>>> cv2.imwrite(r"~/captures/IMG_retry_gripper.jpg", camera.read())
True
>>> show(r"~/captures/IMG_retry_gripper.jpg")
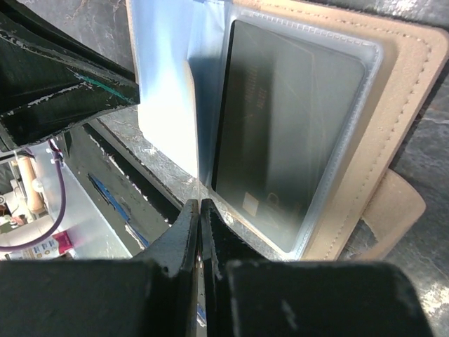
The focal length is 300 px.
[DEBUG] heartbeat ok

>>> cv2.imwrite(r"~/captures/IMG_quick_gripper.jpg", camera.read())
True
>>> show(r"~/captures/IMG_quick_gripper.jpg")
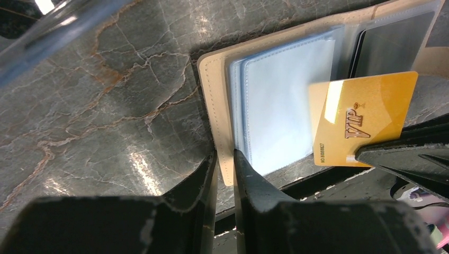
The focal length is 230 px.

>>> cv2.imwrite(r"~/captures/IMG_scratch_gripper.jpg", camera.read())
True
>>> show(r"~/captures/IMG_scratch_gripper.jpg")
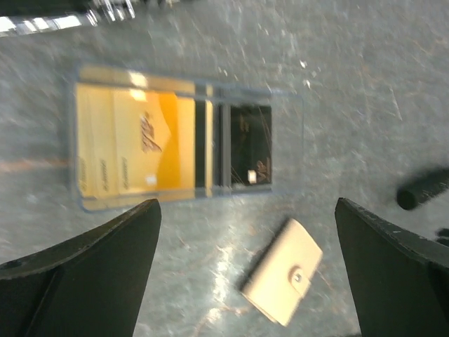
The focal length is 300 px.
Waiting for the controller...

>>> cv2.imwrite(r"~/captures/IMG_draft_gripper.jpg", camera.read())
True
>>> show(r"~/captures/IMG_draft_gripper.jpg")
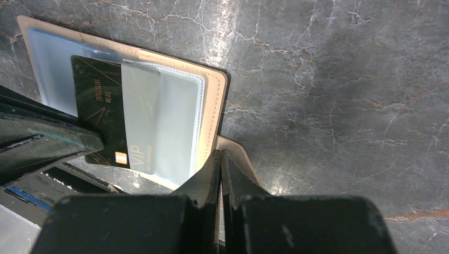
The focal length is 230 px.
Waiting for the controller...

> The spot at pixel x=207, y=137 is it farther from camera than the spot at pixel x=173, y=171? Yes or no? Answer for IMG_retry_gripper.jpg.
no
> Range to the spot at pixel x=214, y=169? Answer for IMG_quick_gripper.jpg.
11.3 centimetres, roughly.
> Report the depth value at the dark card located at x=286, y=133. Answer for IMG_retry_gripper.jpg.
Roughly 11.9 centimetres.
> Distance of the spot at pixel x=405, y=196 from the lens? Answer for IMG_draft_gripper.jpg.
Its depth is about 12.3 centimetres.
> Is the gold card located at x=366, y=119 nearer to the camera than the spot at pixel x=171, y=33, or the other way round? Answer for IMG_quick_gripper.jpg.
Closer: the spot at pixel x=171, y=33
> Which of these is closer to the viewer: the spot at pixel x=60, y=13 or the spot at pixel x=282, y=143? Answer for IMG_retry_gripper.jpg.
The spot at pixel x=282, y=143, I think.
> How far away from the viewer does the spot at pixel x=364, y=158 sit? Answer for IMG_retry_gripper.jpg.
Maybe 10.1 centimetres.
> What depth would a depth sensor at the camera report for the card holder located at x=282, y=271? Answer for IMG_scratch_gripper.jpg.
Its depth is about 34.7 centimetres.
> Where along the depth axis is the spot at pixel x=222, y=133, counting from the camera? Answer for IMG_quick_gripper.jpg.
Maybe 13.9 centimetres.
